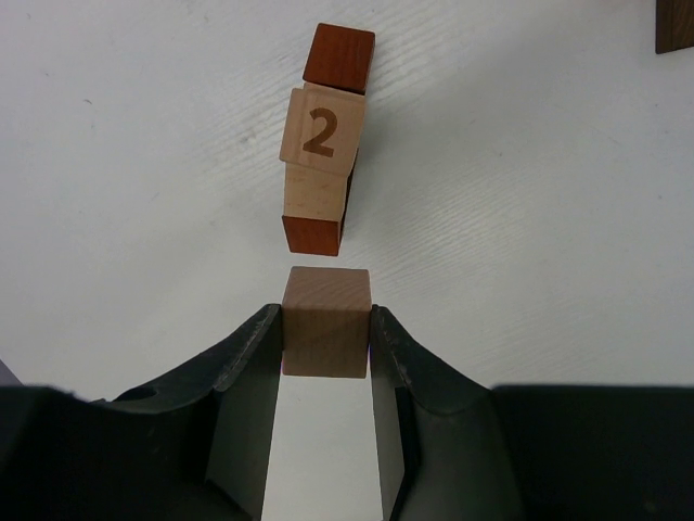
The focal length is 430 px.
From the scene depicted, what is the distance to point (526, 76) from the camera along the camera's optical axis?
239mm

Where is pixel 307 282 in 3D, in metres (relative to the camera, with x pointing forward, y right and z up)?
(0.152, -0.013, -0.005)

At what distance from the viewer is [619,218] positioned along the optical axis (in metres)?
0.262

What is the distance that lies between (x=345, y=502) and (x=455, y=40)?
356mm

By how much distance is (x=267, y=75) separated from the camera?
0.817 ft

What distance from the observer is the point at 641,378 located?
0.299m

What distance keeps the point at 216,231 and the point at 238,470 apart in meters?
0.219

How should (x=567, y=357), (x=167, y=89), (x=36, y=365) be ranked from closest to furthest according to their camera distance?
(x=167, y=89)
(x=567, y=357)
(x=36, y=365)

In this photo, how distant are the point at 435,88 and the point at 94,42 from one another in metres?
0.204

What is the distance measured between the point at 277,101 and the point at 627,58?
19.9cm

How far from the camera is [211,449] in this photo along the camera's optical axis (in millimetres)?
69

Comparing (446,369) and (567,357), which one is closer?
(446,369)

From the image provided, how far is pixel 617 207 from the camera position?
26.0 centimetres

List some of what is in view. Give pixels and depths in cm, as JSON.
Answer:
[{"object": "tower", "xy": [320, 152], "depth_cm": 17.5}, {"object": "red-brown block", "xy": [315, 233], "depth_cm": 22.9}, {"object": "pale block", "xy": [317, 195], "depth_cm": 20.9}, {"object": "tan cube", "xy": [325, 350], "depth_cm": 14.5}]

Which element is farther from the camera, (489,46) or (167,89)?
(167,89)

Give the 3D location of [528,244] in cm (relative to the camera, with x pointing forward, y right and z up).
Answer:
(27.2, 12.0, 1.5)

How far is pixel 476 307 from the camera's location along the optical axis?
28.9 centimetres

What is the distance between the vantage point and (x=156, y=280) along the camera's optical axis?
0.988 ft
